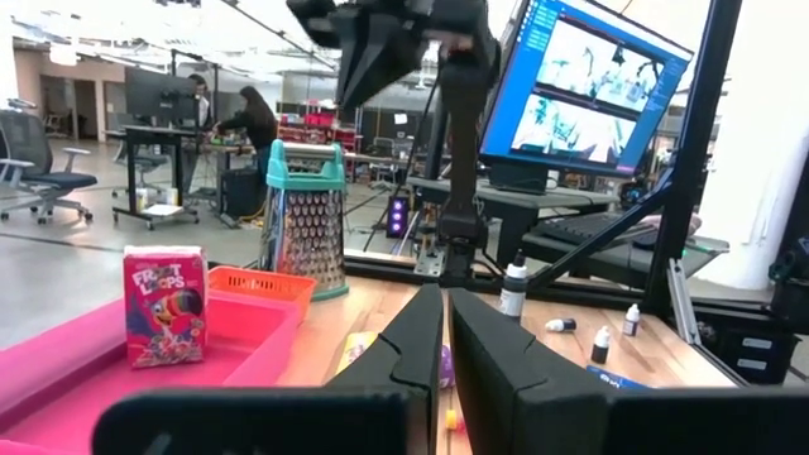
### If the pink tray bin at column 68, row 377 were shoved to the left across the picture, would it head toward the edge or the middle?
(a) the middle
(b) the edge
(b) the edge

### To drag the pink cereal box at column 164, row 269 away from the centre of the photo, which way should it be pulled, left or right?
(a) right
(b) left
(b) left

